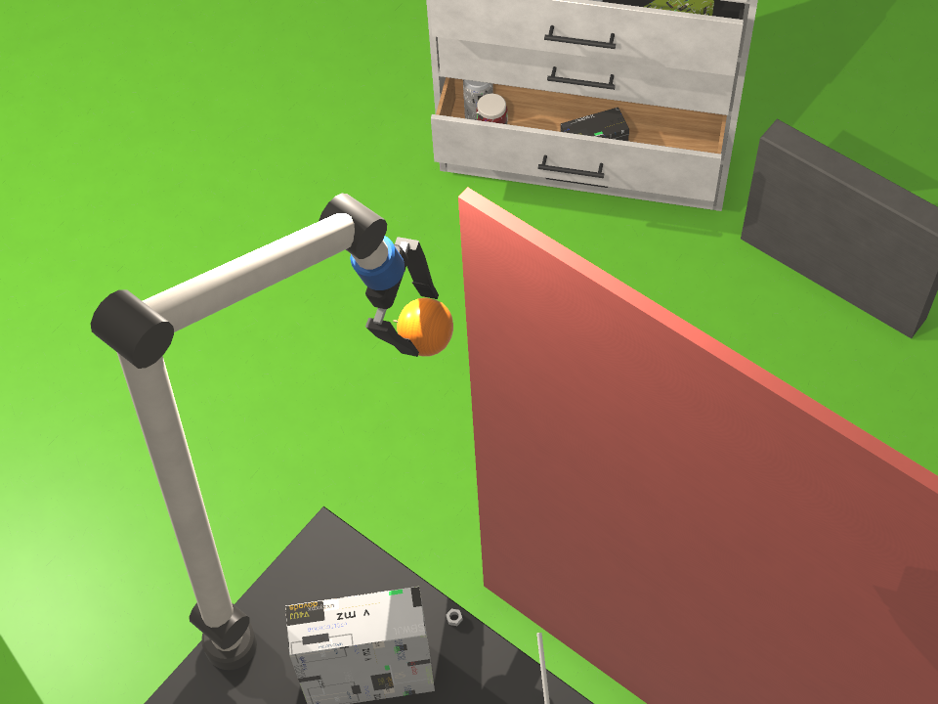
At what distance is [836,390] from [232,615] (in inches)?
68.87

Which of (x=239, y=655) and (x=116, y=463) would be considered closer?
(x=239, y=655)

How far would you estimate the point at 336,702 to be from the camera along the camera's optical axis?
207.4cm

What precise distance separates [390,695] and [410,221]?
1733 millimetres

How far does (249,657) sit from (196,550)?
318mm

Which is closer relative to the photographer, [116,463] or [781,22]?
[116,463]

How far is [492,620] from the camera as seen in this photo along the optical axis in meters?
3.138

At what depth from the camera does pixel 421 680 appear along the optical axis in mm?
2048

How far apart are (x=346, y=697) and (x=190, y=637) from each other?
3.781 ft

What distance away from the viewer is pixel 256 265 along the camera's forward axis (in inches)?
64.12

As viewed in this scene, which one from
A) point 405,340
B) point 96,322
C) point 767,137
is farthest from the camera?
point 767,137

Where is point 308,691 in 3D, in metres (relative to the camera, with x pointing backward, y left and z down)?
(-2.025, 0.204, 0.431)

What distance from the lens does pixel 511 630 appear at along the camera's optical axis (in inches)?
123.09

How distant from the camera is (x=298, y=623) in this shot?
6.338ft

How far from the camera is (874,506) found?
6.388ft

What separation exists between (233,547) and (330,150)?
1027 millimetres

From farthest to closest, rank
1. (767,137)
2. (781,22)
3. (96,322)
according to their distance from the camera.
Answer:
(781,22), (767,137), (96,322)

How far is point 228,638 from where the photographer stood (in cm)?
203.1

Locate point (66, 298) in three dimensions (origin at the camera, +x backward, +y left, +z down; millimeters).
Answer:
(-3567, 900, -119)

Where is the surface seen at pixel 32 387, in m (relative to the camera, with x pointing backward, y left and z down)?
(-3.450, 0.944, 0.077)

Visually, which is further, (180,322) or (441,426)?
(441,426)

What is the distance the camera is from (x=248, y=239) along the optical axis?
3635 mm

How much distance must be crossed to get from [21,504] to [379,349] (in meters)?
0.818
